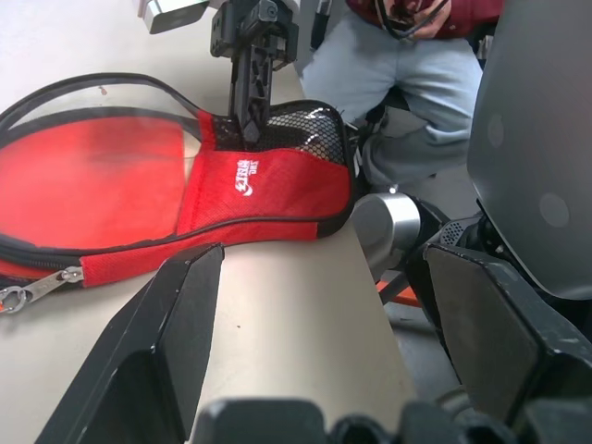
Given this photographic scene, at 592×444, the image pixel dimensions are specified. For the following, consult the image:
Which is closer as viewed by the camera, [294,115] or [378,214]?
[294,115]

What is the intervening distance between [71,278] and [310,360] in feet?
0.490

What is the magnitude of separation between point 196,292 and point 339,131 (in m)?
0.223

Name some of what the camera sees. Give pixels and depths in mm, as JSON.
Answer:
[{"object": "seated person", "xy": [416, 65], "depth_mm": 849}]

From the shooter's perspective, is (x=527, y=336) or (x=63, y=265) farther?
(x=63, y=265)

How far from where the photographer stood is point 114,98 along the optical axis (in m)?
0.303

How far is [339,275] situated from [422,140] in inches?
30.04

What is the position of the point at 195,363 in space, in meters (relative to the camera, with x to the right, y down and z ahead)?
(-0.021, 0.029, 0.076)

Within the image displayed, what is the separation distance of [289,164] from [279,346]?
12.4 centimetres

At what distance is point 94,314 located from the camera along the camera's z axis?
21.3cm

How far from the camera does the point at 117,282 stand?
8.93 inches

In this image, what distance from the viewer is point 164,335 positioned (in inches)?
2.43

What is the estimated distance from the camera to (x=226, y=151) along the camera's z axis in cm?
26.9

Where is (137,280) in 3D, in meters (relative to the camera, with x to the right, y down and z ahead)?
(-0.101, 0.036, 0.229)

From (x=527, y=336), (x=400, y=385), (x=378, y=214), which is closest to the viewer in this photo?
(x=527, y=336)

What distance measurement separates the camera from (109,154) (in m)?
0.265

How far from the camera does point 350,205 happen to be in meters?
0.256

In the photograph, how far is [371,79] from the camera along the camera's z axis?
2.878 ft
